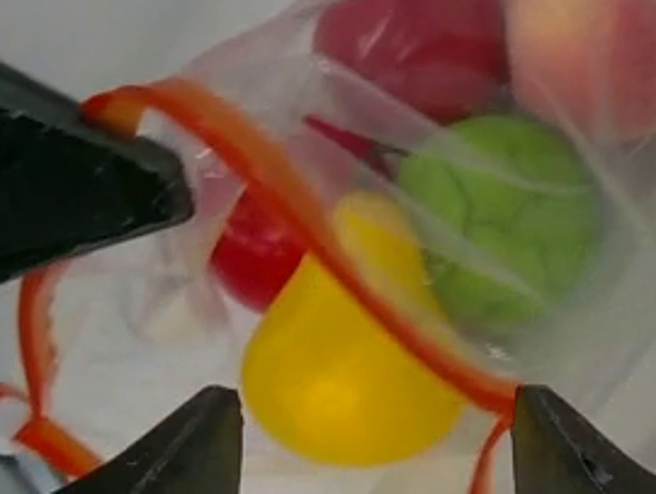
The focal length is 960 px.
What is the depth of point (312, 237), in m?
0.179
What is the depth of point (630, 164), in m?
0.346
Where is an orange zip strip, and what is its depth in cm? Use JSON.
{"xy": [190, 105], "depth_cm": 18.3}
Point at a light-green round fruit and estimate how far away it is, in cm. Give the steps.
Pixel: (509, 203)
Opposite edges: (474, 117), (541, 315)
Span in the image = √((541 - 474)² + (315 - 117)²) = 209 px
Real span ≈ 6.8 cm
Depth = focal length · real span / span in the image = 960 · 6.8 / 209 = 31.2 cm
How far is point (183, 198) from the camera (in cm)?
19.8
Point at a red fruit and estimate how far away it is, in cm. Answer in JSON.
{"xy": [423, 35], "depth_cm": 31.5}
